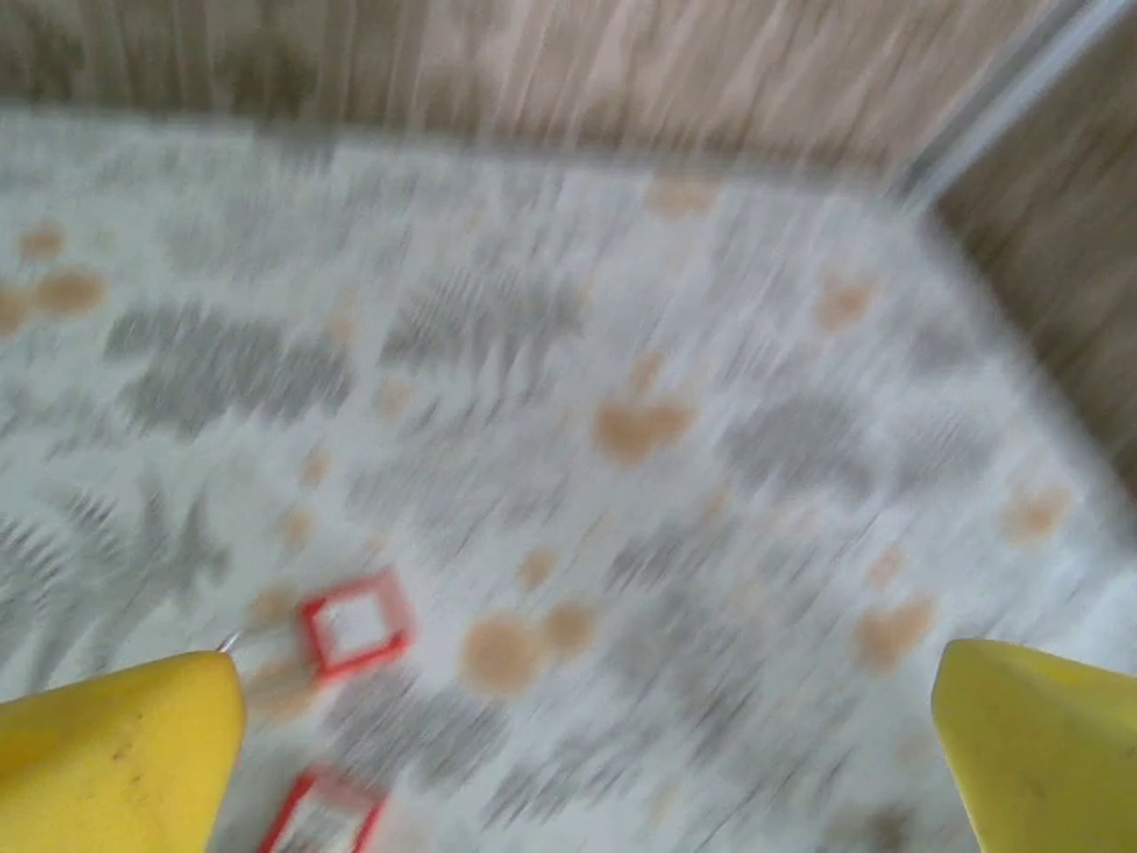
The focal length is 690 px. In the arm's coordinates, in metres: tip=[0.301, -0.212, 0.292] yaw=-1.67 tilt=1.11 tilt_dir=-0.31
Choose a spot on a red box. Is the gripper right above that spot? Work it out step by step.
Red box: pixel (329, 809)
Where the gripper would land: (352, 839)
Error right in the image ≈ -0.012 m
Error up in the image ≈ 0.011 m
Image right, in the arm's axes = (cos(yaw), sin(yaw)) = (cos(-1.67), sin(-1.67)) = (-0.099, -0.995)
Image up, in the arm's axes = (-sin(yaw), cos(yaw)) = (0.995, -0.099)
Move = error right × image right + error up × image up = -0.012 × (-0.099, -0.995) + 0.011 × (0.995, -0.099) = (0.012, 0.011) m
Target = tip + move = (0.301, -0.212) + (0.012, 0.011) = (0.313, -0.201) m
Distance to move = √(0.012² + 0.011²) = 0.016 m
Lined up (within 0.02 m)? 0.016 < 0.02, so yes
